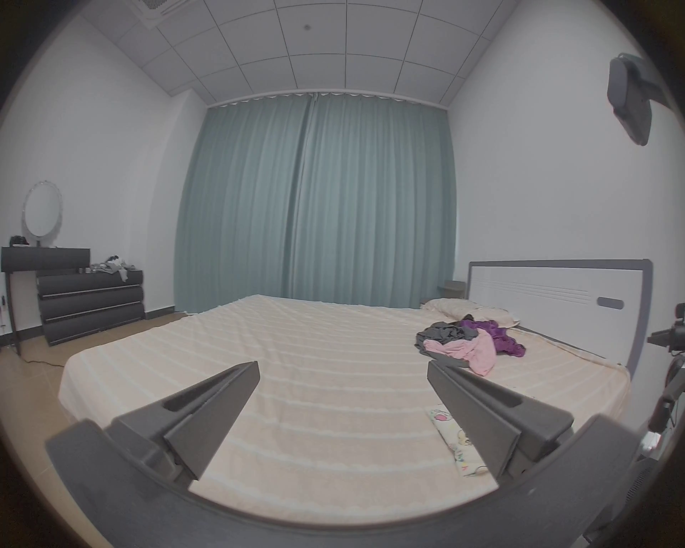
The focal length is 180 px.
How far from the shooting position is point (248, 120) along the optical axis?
5.756 feet

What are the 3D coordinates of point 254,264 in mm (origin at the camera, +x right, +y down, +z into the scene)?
(-900, -100, 1803)

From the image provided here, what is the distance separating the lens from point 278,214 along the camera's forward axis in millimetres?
1792

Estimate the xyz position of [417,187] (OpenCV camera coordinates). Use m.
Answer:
(0.813, -0.940, 1.803)

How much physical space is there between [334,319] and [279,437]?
32.63 inches

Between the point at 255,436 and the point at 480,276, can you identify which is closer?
the point at 255,436

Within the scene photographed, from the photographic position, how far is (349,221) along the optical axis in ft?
5.945

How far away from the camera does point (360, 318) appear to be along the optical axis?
1.152 m

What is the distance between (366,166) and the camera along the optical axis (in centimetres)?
179.0

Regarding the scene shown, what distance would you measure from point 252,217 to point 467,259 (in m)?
2.237

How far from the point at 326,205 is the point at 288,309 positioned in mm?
1127

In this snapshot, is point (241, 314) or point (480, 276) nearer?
point (241, 314)

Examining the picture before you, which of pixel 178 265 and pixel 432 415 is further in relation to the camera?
pixel 178 265

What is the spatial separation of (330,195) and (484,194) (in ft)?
4.856

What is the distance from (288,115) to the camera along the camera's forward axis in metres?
1.754

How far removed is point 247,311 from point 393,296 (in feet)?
4.450

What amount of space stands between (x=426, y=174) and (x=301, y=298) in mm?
1909

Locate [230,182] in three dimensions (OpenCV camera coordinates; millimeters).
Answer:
(-1266, -1054, 1781)

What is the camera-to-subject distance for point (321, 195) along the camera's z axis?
5.900ft

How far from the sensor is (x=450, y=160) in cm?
178.0

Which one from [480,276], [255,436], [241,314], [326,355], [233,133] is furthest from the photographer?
[233,133]

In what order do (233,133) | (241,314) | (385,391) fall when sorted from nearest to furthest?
(385,391) → (241,314) → (233,133)

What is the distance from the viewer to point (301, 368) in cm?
52.9
